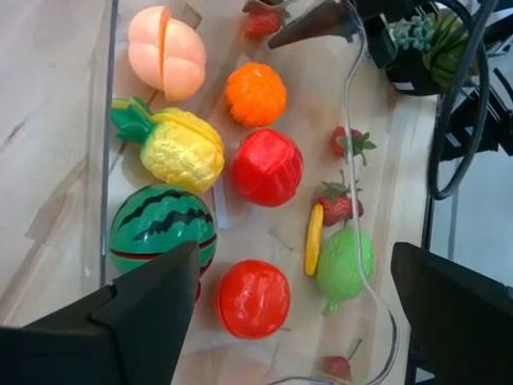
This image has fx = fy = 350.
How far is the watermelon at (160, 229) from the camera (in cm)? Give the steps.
True size ≈ 5.7 cm
Endpoints: (110, 229), (215, 229)
Apparent size = 215 - 110 = 105 px
Depth = focal length · true size / apparent size = 350 · 5.7 / 105 = 19.0 cm
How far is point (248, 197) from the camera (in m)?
0.257
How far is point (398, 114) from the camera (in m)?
0.467
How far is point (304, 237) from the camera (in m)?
0.323
